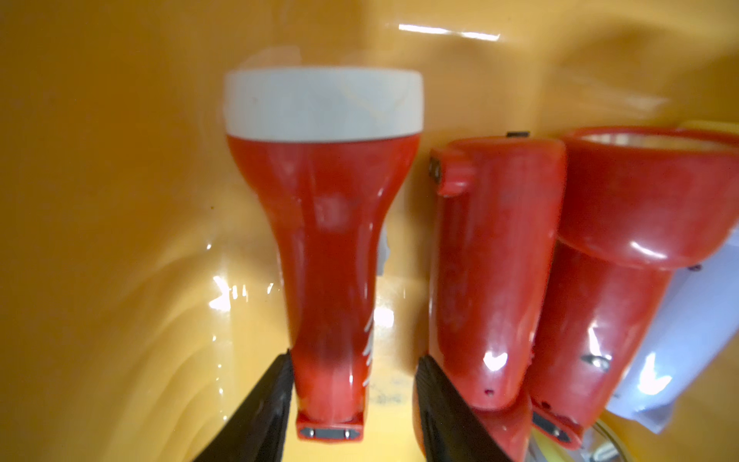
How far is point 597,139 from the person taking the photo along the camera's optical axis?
0.09 meters

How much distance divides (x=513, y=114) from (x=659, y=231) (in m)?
0.05

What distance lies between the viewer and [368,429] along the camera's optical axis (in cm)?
15.0

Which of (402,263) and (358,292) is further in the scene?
(402,263)

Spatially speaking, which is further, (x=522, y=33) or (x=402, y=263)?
(x=402, y=263)

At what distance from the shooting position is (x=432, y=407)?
77 millimetres

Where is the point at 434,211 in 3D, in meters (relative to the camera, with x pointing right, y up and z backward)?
(0.030, 0.005, -0.104)

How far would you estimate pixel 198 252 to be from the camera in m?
0.10

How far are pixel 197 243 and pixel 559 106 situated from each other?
140mm

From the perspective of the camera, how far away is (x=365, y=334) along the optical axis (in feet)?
0.27

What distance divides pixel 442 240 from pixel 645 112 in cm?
9.0

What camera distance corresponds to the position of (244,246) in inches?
4.06

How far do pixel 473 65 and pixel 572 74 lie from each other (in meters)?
0.04

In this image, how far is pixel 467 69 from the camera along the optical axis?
3.32 inches

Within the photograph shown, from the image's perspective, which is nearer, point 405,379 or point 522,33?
point 522,33

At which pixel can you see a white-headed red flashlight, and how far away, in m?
[327, 240], 0.069 m

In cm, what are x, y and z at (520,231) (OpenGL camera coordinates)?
(4.5, -0.2, -7.1)

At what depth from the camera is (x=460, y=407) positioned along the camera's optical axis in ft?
0.22
